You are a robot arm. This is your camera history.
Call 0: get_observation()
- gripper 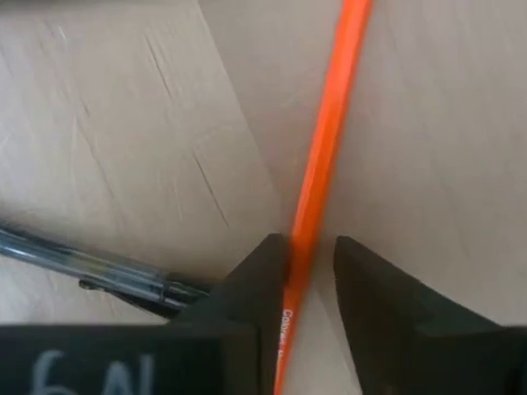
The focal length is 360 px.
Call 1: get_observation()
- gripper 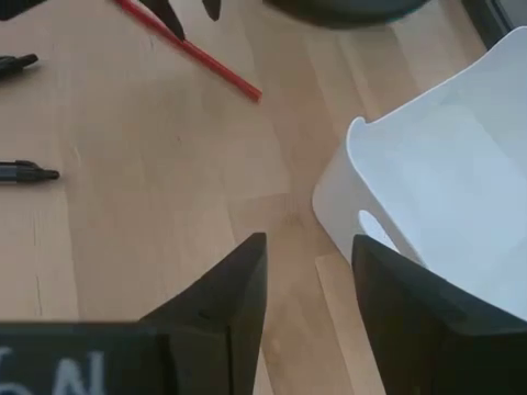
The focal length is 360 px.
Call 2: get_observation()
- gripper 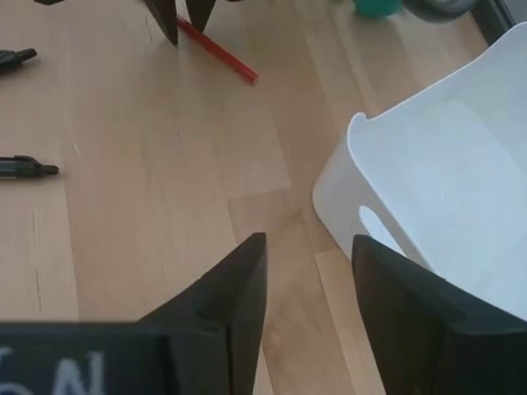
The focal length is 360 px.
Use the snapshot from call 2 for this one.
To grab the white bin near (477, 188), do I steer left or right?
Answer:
right
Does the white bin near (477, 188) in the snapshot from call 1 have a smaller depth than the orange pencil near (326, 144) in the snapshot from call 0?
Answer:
no
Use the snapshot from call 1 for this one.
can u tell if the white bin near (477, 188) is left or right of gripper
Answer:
right
